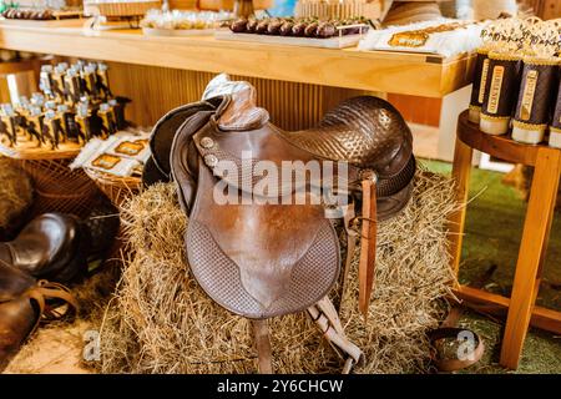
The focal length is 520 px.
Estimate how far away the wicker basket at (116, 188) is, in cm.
192.5
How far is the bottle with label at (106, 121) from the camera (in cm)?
233.6
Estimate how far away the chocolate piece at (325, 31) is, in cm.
161.6
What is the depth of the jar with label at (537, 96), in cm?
144.7
